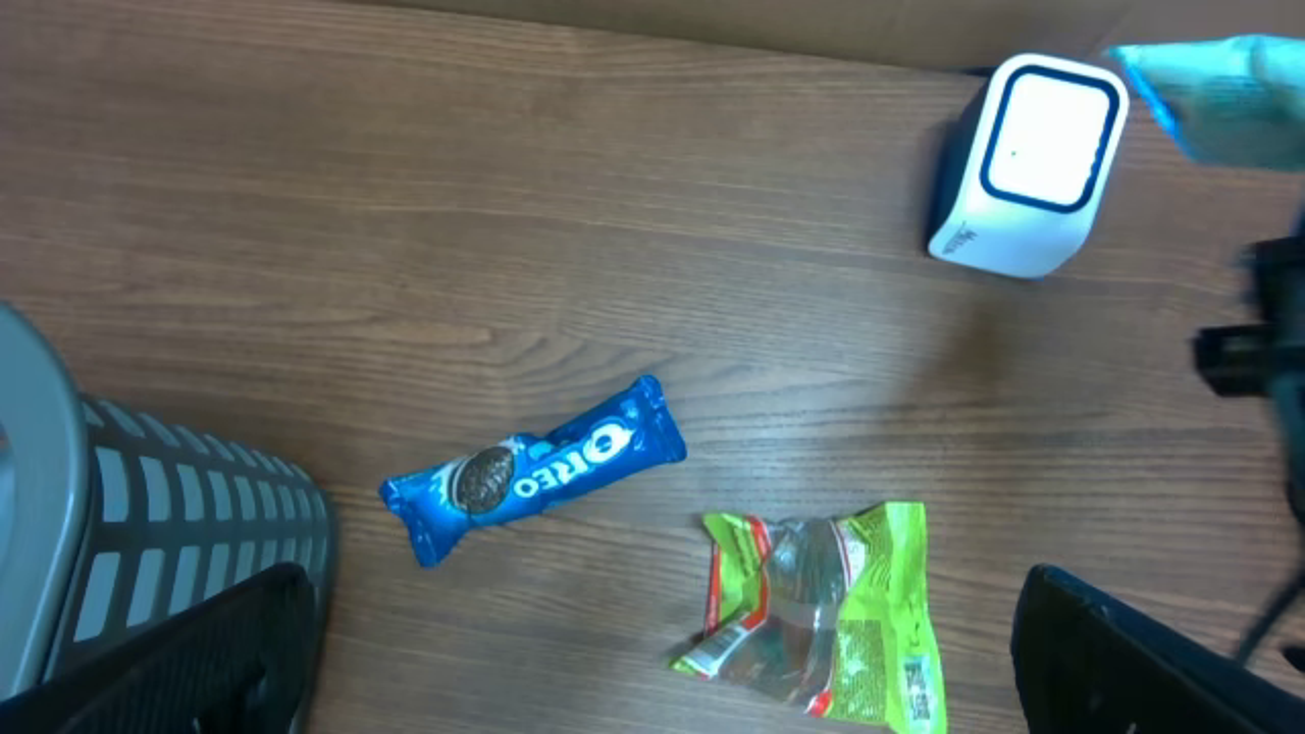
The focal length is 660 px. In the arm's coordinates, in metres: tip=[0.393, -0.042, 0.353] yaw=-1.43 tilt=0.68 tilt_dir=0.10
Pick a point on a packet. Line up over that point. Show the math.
Packet: pixel (818, 639)
Where the gripper would land: (635, 534)
Gap right in the image ≈ 0.108 m
Gap up in the image ≈ -0.057 m
Image right, in the arm's axes = (cos(yaw), sin(yaw)) = (cos(-1.43), sin(-1.43)) = (0.140, -0.990)
Image up, in the arm's axes = (-sin(yaw), cos(yaw)) = (0.990, 0.140)
Move = gap right × image right + gap up × image up = 0.108 × (0.140, -0.990) + (-0.057) × (0.990, 0.140) = (-0.041, -0.115) m
Target = tip + move = (0.393, -0.042) + (-0.041, -0.115) = (0.352, -0.157) m
Length of the move = √((-0.041)² + (-0.115)²) = 0.122 m
Already lined up (within 0.02 m)? 0.122 ≥ 0.02, so no
